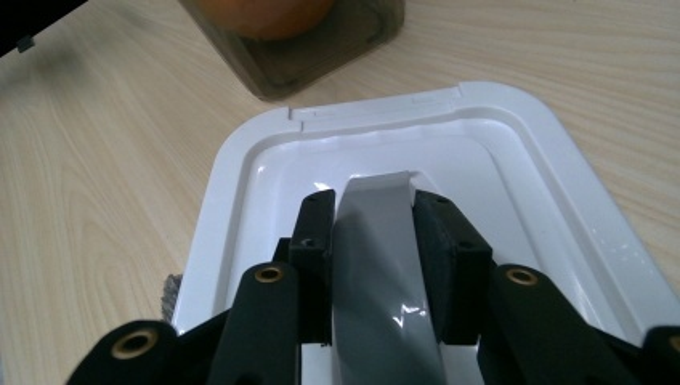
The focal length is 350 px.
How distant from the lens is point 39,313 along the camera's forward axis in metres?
0.205

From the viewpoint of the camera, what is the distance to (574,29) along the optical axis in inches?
8.00

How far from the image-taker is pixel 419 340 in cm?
6.9

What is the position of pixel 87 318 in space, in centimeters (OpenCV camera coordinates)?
(-14.0, 7.0, 19.2)

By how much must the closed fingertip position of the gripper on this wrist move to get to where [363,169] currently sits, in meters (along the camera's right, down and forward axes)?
(0.002, -0.017, 0.044)

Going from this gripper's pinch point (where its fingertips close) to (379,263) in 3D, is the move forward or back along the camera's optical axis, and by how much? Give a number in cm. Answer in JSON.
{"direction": "back", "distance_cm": 3.3}

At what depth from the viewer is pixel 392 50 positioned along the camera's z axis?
0.795 feet

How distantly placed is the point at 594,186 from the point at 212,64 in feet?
0.957

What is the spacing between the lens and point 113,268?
207mm

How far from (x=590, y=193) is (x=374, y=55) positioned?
167 millimetres

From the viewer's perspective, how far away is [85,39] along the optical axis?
16.97 inches

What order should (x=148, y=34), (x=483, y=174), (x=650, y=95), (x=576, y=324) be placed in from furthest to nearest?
(x=148, y=34)
(x=650, y=95)
(x=483, y=174)
(x=576, y=324)

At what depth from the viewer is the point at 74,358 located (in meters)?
0.180

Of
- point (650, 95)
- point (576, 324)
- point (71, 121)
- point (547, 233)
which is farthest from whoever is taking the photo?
point (71, 121)

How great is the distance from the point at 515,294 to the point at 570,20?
21.9 centimetres

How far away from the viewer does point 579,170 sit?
0.461ft

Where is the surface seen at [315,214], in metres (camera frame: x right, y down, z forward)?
(-0.006, 0.005, 0.084)

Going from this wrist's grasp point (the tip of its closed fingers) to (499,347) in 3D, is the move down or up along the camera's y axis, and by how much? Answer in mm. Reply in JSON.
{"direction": "down", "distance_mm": 19}

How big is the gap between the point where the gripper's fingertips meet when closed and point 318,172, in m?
0.055

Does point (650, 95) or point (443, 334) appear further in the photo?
point (650, 95)

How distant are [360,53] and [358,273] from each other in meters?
0.207

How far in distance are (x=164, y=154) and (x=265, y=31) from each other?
0.389 feet

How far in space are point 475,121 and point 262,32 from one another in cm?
13.3

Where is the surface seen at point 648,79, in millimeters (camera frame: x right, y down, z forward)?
(152, -56, 171)

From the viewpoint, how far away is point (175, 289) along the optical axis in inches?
7.25

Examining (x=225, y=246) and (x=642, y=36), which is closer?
(x=225, y=246)

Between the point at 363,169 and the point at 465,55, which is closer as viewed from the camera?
the point at 363,169
